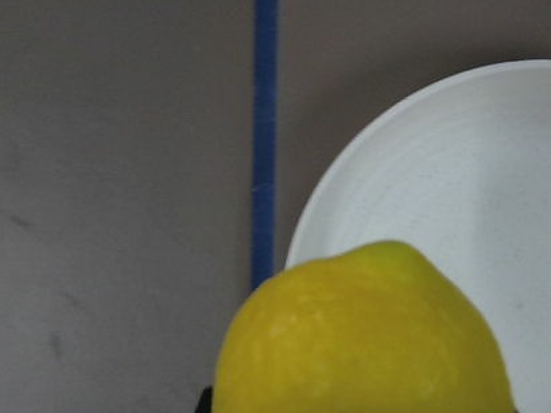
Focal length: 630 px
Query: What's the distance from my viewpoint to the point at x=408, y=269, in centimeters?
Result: I'd estimate 14.1 cm.
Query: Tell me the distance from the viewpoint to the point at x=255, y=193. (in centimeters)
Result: It's 27.3 cm away.
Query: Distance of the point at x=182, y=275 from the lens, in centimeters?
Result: About 28.2 cm from the camera.
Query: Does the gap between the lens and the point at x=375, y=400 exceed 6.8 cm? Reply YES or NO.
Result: YES.
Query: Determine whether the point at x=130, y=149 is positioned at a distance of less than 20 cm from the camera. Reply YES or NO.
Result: NO.
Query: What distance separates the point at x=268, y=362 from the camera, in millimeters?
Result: Approximately 125 mm.
